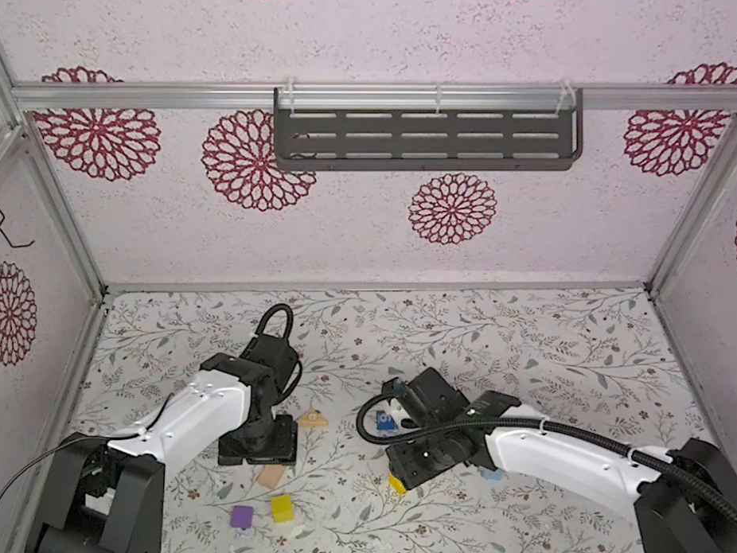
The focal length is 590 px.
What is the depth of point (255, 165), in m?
1.07
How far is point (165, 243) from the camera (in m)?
1.20
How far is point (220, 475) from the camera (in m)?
0.97
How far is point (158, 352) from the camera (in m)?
1.13
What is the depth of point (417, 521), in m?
0.92
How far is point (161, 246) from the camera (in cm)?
120.3
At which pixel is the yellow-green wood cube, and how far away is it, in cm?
(283, 510), 91.1 cm
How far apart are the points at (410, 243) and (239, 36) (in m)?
0.51
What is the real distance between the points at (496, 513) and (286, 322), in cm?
44.2
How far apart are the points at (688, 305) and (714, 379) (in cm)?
17.6
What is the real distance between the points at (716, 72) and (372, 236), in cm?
63.4
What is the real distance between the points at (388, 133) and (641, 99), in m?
0.41
